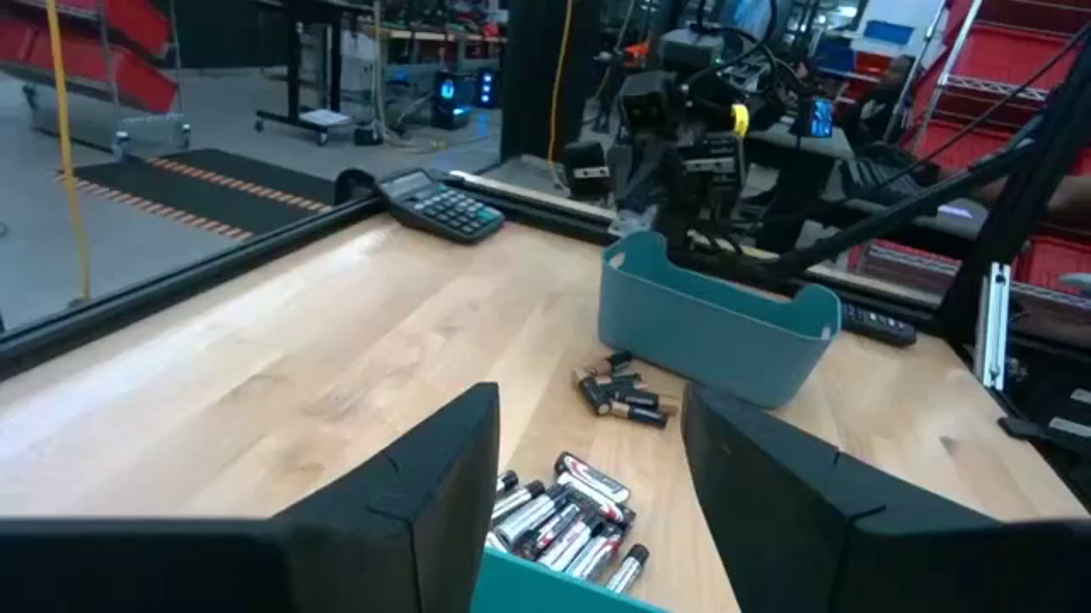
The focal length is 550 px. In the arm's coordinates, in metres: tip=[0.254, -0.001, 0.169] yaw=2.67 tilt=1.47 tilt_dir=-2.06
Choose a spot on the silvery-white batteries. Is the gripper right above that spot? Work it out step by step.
Silvery-white batteries: pixel (563, 508)
Spot straight below the gripper: below the image
Error right in the image ≈ 0.027 m
Error up in the image ≈ 0.143 m
Image right, in the arm's axes = (cos(yaw), sin(yaw)) = (cos(2.67), sin(2.67)) = (-0.891, 0.454)
Image up, in the arm's axes = (-sin(yaw), cos(yaw)) = (-0.454, -0.891)
Move = error right × image right + error up × image up = 0.027 × (-0.891, 0.454) + 0.143 × (-0.454, -0.891) = (-0.089, -0.115) m
New position = tip + move = (0.254, -0.001) + (-0.089, -0.115) = (0.165, -0.116) m
Distance to move = √((-0.089)² + (-0.115)²) = 0.145 m
Lined up (within 0.02 m)? 0.145 ≥ 0.02, so no
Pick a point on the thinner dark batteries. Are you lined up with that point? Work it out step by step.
Thinner dark batteries: pixel (623, 395)
Spot straight below the gripper: below the image
Error right in the image ≈ 0.075 m
Error up in the image ≈ 0.264 m
Image right, in the arm's axes = (cos(yaw), sin(yaw)) = (cos(2.67), sin(2.67)) = (-0.891, 0.454)
Image up, in the arm's axes = (-sin(yaw), cos(yaw)) = (-0.454, -0.891)
Move = error right × image right + error up × image up = 0.075 × (-0.891, 0.454) + 0.264 × (-0.454, -0.891) = (-0.187, -0.201) m
New position = tip + move = (0.254, -0.001) + (-0.187, -0.201) = (0.067, -0.202) m
Distance to move = √((-0.187)² + (-0.201)²) = 0.275 m
Lined up (within 0.02 m)? 0.275 ≥ 0.02, so no
